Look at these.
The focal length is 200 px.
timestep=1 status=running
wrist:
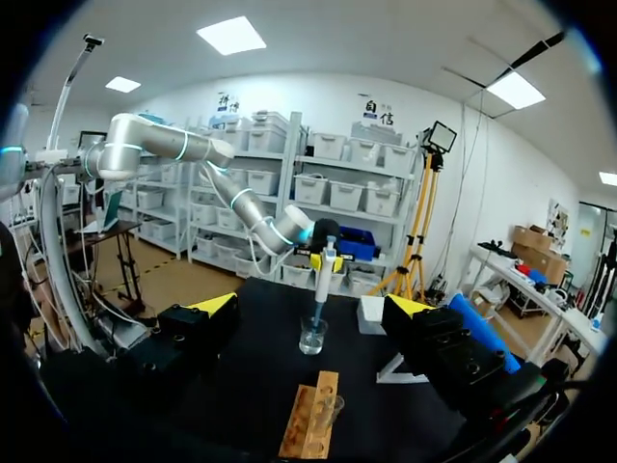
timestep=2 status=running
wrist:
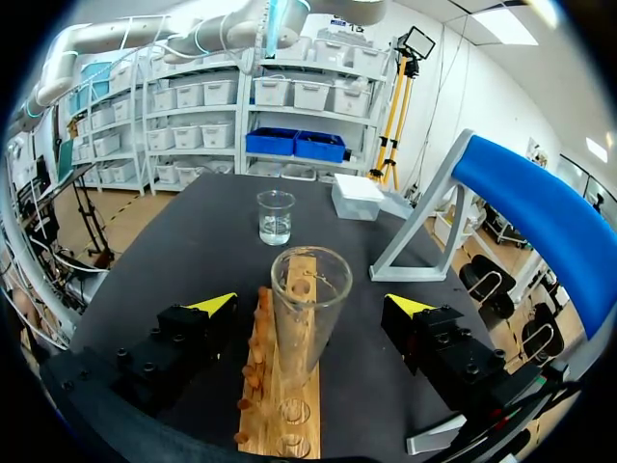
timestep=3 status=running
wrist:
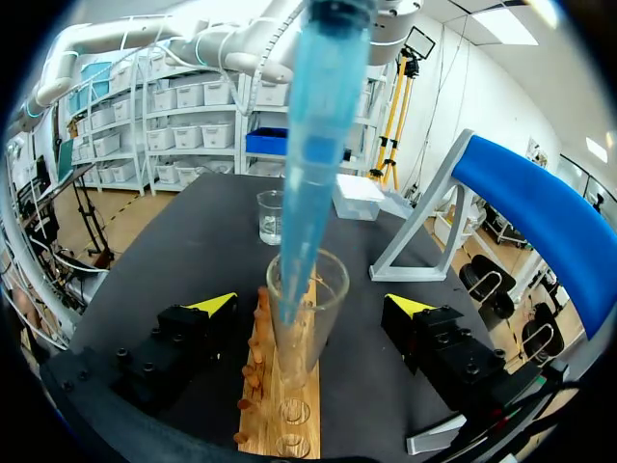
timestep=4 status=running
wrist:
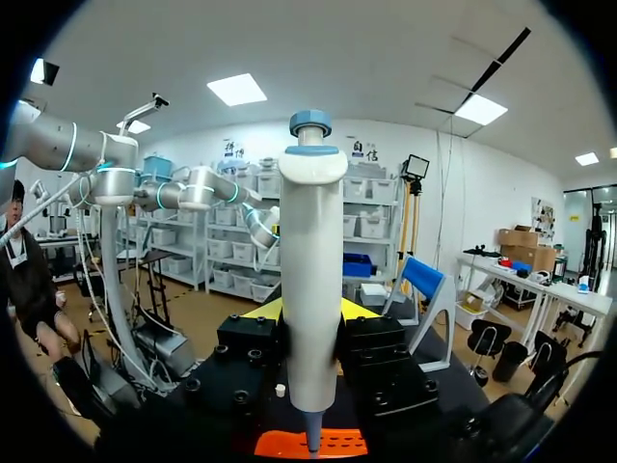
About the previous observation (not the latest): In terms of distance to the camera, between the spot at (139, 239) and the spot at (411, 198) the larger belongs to the spot at (411, 198).
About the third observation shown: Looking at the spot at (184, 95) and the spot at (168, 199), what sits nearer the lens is the spot at (184, 95).
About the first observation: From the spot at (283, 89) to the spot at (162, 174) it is 192 centimeters.
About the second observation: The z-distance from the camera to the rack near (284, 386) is 11 centimeters.
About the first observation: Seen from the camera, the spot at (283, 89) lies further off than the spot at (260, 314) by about 159 centimeters.
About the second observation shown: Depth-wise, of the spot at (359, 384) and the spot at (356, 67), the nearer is the spot at (359, 384).
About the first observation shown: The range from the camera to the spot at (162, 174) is 206 centimeters.
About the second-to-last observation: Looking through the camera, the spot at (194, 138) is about 157 centimeters away.
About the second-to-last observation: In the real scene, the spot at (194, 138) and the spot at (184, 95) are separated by 47 centimeters, point to point.
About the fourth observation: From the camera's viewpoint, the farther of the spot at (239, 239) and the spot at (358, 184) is the spot at (239, 239).
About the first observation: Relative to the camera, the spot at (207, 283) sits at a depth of 190 centimeters.
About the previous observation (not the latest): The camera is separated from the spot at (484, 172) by 16 centimeters.
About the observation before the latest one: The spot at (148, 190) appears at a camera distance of 192 centimeters.
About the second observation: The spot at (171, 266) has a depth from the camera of 28 centimeters.
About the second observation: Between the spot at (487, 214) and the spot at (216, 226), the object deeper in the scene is the spot at (487, 214).
